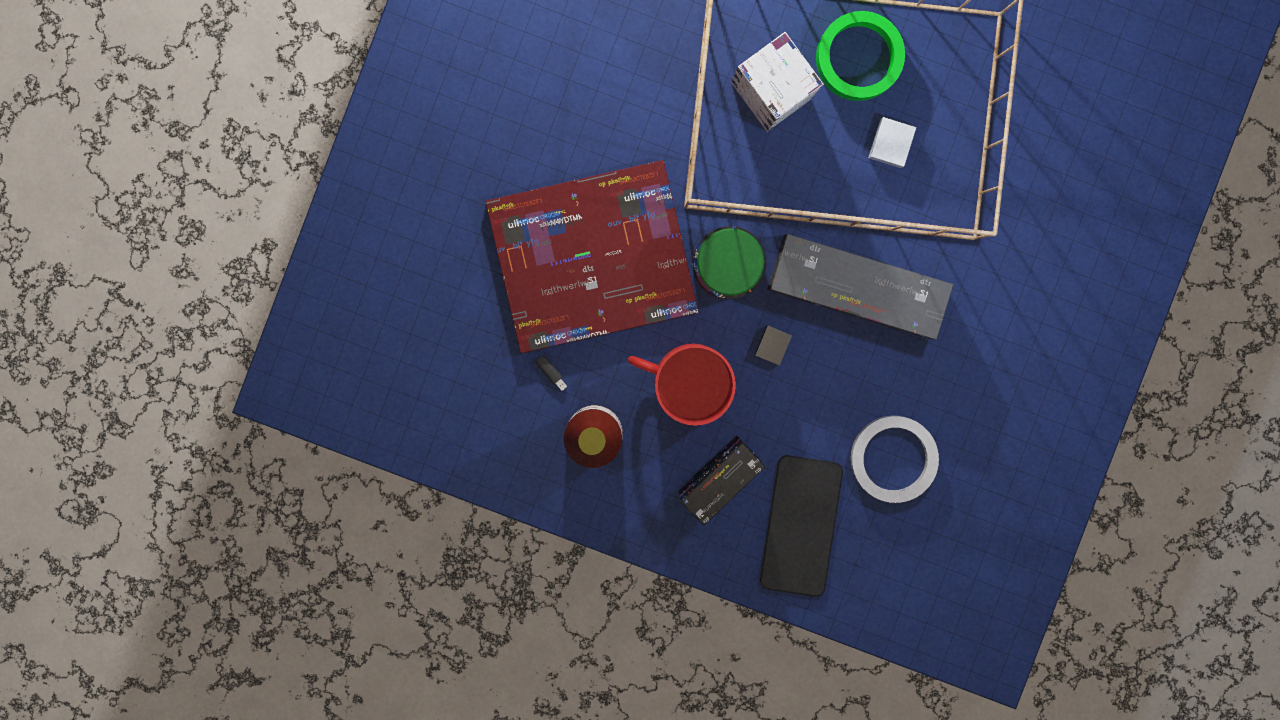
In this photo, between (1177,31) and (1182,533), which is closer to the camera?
(1177,31)

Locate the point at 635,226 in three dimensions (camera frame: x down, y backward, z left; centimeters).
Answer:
(-15.7, -292.4, 0.5)

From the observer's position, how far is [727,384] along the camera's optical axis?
2.946m

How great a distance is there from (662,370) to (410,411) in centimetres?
30.3

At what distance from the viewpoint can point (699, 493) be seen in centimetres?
278.3

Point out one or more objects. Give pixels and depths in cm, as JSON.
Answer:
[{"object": "box", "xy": [720, 480], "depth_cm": 278.3}]

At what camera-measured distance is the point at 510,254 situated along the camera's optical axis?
9.595 feet

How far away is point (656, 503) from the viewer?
2953mm

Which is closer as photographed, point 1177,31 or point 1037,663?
point 1177,31

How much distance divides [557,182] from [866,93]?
37.8cm

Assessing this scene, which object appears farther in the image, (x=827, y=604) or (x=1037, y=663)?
(x=1037, y=663)

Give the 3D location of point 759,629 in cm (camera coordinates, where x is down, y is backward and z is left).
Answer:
(38.6, -356.4, -17.1)

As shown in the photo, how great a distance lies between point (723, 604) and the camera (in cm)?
356.3

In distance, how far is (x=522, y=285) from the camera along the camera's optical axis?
9.598 ft

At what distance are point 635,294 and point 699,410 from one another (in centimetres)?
15.8

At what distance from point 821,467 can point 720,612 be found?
2.196 feet

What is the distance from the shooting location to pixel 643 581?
140.24 inches

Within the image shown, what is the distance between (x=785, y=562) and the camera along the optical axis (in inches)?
116.01
